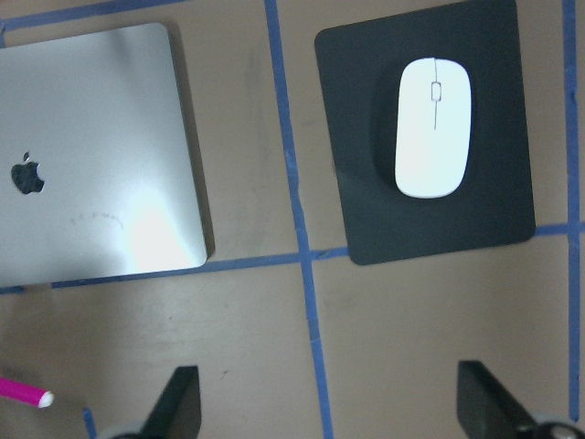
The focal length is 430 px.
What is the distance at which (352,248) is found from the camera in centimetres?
39.0

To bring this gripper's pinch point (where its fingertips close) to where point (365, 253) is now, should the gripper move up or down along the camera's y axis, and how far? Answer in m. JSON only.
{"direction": "up", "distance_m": 0.026}

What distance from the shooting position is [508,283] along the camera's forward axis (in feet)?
1.27

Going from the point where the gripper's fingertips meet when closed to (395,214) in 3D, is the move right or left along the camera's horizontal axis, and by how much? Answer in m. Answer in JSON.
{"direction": "right", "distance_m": 0.079}

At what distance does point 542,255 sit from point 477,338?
0.10 m

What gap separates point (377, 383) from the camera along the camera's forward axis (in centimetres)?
41.5

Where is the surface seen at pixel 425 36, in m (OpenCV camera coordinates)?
(0.108, -0.152, 0.352)

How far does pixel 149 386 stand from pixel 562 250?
1.363 feet

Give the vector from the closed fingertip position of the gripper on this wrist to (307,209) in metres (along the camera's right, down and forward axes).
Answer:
(0.000, -0.066, 0.226)

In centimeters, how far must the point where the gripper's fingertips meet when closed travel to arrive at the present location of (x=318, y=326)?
25.1

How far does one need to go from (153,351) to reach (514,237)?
0.36 m

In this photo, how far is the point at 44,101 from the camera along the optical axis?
1.228 ft

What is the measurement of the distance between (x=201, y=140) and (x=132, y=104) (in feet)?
0.21

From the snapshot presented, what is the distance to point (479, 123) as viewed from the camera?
0.36m

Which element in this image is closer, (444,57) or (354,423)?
(444,57)

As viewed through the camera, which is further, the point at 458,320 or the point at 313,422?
the point at 313,422

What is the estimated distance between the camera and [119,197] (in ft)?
1.27

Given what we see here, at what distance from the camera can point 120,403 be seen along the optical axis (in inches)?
17.22

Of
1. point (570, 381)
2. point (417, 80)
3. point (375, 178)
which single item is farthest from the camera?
point (570, 381)

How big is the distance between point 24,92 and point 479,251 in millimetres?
430

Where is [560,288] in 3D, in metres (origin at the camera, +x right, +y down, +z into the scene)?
(0.242, 0.063, 0.386)

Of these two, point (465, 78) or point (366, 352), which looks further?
point (366, 352)

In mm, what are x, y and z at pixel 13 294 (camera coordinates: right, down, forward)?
(-279, 74, 421)

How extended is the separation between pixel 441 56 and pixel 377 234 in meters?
0.16

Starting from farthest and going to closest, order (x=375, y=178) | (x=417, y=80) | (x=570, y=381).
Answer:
1. (x=570, y=381)
2. (x=375, y=178)
3. (x=417, y=80)

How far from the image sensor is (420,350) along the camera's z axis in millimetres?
406

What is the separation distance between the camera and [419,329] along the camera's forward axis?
0.40 meters
